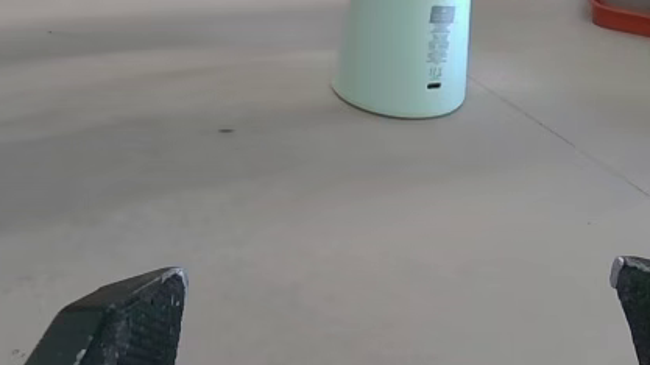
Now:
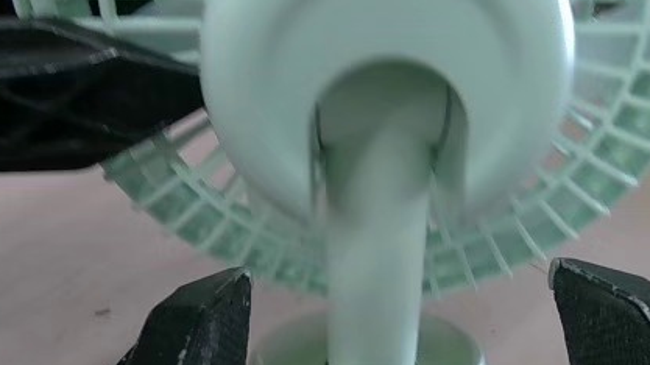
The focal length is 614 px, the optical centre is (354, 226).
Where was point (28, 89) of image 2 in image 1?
moved
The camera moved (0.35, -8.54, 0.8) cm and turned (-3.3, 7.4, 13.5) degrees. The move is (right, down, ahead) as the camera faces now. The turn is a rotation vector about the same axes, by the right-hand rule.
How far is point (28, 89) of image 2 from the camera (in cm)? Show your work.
Match in image 1: it moved, so can't triangulate
Depth by eye ≈ 9.6 cm
